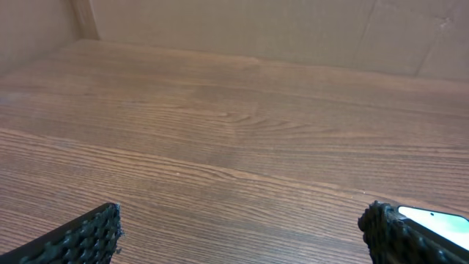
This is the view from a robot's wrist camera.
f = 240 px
The side of the gripper that the phone at pixel (442, 226) is on is the right.
Along the tool axis, the phone at pixel (442, 226) sits beyond the tool tip by 11.1 centimeters.
